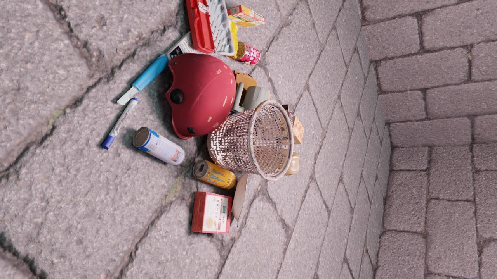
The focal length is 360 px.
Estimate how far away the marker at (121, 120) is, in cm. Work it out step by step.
Opposite edges: (136, 97), (103, 148)
True size parallel to the image plane ~ 13.8 cm
Size in pixels = sqrt((136 - 103)**2 + (148 - 97)**2) = 61 px
Depth = focal length * true size / size in pixels = 360 * 13.8 / 61 = 81.4 cm
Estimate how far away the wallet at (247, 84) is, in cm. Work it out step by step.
Opposite edges: (234, 70), (241, 104)
True size parallel to the image plane ~ 12.2 cm
Size in pixels = sqrt((241 - 234)**2 + (104 - 70)**2) = 35 px
Depth = focal length * true size / size in pixels = 360 * 12.2 / 35 = 125.5 cm
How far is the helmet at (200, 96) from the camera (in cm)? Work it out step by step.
Opposite edges: (188, 53), (188, 138)
True size parallel to the image plane ~ 23.2 cm
Size in pixels = 138 - 53 = 85 px
Depth = focal length * true size / size in pixels = 360 * 23.2 / 85 = 98.3 cm
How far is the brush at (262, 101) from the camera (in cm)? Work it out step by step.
Opposite edges: (263, 88), (256, 126)
True size parallel to the image plane ~ 14.3 cm
Size in pixels = sqrt((263 - 256)**2 + (126 - 88)**2) = 39 px
Depth = focal length * true size / size in pixels = 360 * 14.3 / 39 = 132.0 cm
